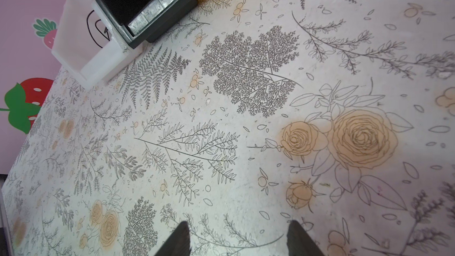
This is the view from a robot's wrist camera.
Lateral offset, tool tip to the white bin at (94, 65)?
22.6 centimeters left.
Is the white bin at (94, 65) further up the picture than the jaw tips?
Yes.
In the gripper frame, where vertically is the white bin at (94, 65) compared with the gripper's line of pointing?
4.0 centimeters up.
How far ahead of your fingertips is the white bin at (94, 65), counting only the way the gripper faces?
About 24.2 centimeters.
